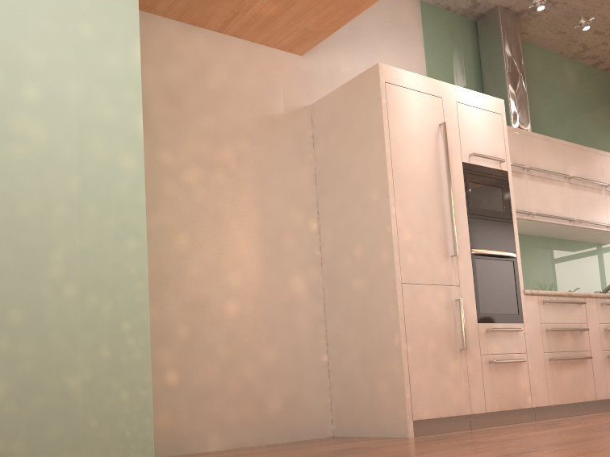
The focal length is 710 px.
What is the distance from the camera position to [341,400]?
449cm

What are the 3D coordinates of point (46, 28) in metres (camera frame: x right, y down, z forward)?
(-0.82, -0.63, 2.38)

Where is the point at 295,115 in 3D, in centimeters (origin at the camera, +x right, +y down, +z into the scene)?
(-6, -76, 495)

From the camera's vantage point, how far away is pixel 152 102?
4340 mm

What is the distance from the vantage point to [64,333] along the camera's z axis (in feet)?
7.14

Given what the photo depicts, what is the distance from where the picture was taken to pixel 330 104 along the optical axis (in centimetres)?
486

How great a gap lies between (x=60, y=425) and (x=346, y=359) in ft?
8.52

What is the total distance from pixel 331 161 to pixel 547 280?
100 inches

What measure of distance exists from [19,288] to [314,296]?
8.95ft

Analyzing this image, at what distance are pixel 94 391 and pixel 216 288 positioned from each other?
2.12 meters

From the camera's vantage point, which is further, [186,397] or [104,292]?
[186,397]

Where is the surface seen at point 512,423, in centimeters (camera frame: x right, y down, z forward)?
(136, 127, 451)

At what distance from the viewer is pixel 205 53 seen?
4638 millimetres

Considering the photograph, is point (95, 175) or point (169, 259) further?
point (169, 259)

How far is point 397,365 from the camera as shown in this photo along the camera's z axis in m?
4.09

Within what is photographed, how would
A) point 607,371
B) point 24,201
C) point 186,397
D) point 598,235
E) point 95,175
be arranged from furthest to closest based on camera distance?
1. point 598,235
2. point 607,371
3. point 186,397
4. point 95,175
5. point 24,201

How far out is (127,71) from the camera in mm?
2505

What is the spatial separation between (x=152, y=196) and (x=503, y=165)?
7.92 ft

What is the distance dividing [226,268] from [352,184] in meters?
0.97

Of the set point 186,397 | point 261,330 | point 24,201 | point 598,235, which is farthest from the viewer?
point 598,235

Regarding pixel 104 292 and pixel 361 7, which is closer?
pixel 104 292

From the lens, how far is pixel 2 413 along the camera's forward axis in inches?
79.7

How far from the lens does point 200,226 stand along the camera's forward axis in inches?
170
